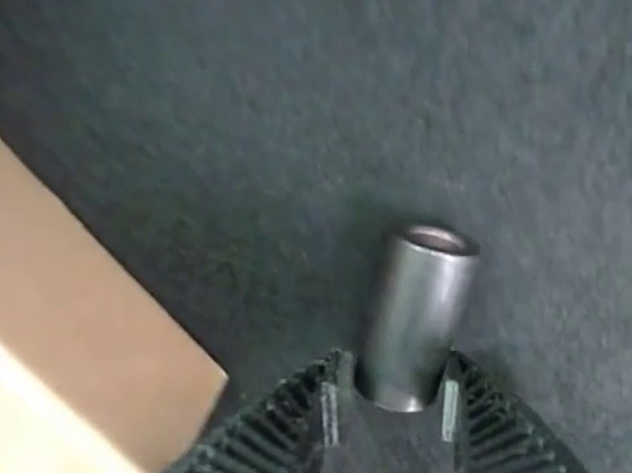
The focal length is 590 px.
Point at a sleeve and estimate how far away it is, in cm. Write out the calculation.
Pixel: (416, 302)
Edge pixels: (371, 305), (453, 330)
Apparent span = √((453 - 371)² + (330 - 305)²) = 86 px
Physical span ≈ 1.8 cm
Depth = focal length × physical span / apparent span = 590 × 1.8 / 86 = 12.3 cm
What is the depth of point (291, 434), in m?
0.108
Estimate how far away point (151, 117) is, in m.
0.138
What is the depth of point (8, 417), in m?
0.164
